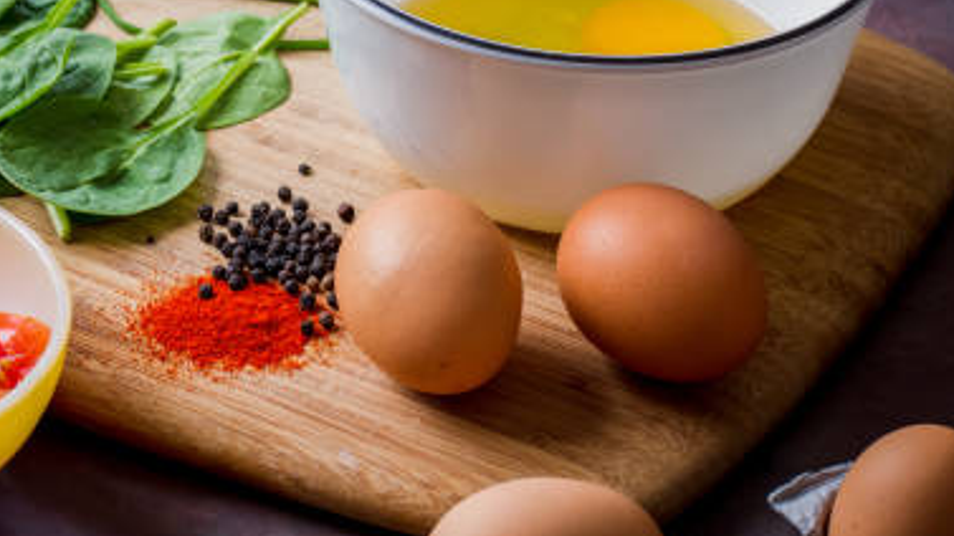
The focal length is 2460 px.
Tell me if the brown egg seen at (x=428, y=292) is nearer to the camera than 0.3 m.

no

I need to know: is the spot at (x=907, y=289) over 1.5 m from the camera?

no

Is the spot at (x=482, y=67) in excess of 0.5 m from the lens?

yes

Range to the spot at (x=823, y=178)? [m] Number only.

0.669

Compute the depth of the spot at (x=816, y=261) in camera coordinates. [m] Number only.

0.639

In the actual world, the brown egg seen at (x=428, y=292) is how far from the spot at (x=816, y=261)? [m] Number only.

0.126

